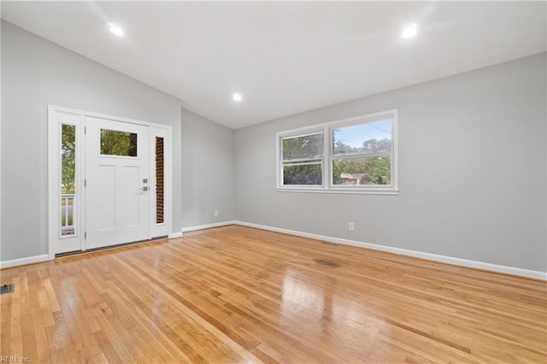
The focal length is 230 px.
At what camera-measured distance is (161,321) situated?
1813 millimetres

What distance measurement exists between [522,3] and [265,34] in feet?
7.99

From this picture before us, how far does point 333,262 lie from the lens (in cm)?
317

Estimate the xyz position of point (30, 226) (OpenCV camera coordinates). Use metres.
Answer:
(-3.36, 0.61, 3.17)

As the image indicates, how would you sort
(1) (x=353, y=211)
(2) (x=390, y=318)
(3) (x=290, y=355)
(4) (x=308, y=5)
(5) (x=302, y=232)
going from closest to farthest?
1. (3) (x=290, y=355)
2. (2) (x=390, y=318)
3. (4) (x=308, y=5)
4. (1) (x=353, y=211)
5. (5) (x=302, y=232)

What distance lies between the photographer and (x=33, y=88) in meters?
3.23

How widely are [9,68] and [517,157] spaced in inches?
256

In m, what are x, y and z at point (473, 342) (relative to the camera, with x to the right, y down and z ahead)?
(1.37, 1.10, 1.58)

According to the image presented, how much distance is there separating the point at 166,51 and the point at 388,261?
4355 mm

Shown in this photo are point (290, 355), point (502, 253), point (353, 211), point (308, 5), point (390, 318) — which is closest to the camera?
point (290, 355)

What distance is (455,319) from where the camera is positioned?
6.05 feet

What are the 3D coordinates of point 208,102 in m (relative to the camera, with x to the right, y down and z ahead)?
(-1.38, -1.67, 4.84)

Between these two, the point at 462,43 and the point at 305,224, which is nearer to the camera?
the point at 462,43

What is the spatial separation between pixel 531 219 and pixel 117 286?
4658mm

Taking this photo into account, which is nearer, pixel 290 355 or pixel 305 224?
pixel 290 355

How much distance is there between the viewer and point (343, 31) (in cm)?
256

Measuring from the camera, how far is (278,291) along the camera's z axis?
7.59 feet

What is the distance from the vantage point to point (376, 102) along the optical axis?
3.75 meters

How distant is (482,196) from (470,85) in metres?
1.45

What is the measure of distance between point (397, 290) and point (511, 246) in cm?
163

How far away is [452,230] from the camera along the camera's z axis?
10.1ft

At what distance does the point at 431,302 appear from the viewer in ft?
6.86

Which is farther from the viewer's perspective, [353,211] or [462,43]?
[353,211]
